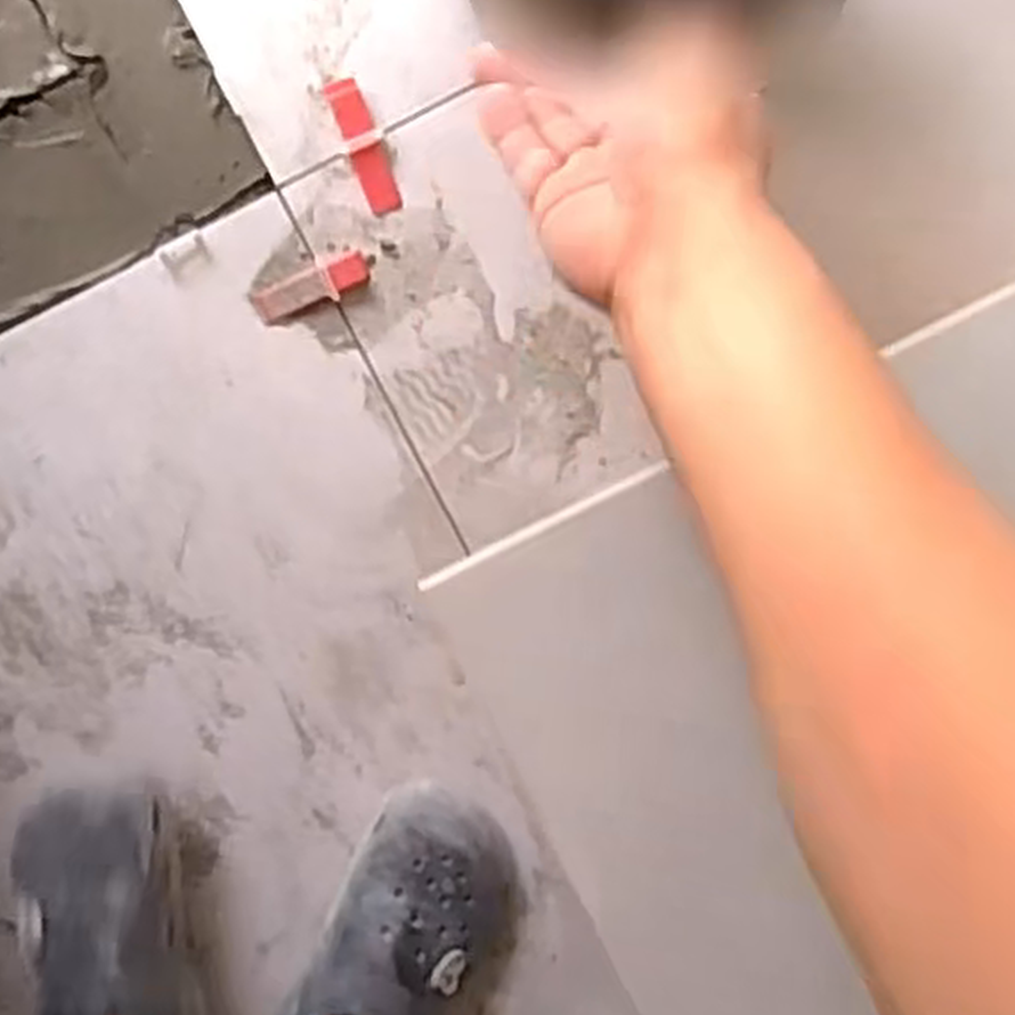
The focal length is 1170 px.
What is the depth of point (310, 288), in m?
0.763
